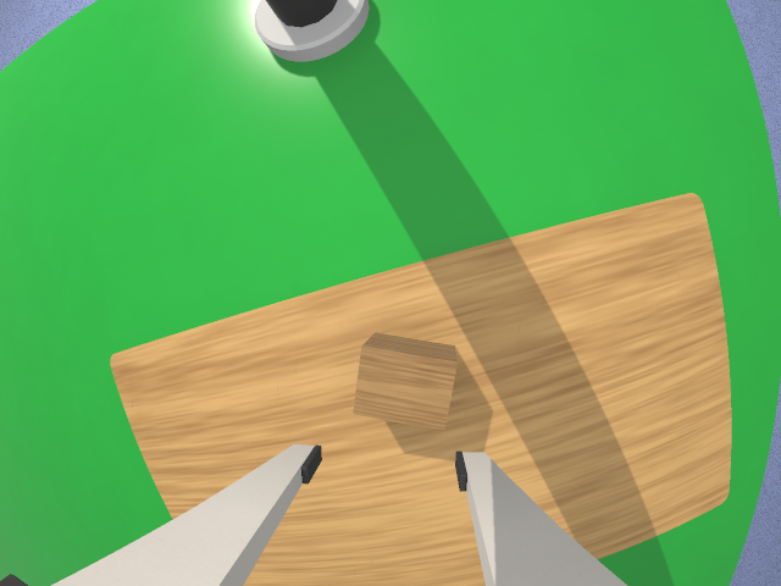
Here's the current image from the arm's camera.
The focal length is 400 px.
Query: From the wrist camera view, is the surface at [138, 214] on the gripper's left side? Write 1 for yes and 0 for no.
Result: 1
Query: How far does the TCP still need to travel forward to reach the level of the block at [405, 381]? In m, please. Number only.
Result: 0.107
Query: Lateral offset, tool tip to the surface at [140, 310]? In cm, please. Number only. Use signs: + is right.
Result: -23.0
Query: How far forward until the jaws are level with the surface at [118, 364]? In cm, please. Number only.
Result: 16.7
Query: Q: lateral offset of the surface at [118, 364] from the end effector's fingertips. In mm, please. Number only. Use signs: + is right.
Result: -265
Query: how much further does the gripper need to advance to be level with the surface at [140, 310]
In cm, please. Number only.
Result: 16.5
